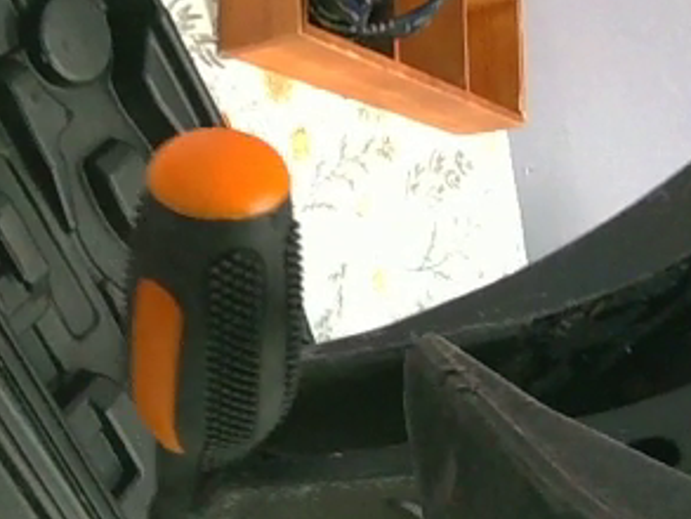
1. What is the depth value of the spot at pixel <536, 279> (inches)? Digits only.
7.9
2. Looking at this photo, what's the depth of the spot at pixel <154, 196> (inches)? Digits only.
5.4
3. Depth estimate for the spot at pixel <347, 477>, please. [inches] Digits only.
6.6
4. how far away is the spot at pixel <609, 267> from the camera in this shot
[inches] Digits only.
7.7
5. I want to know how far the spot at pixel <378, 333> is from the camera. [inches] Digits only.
7.6
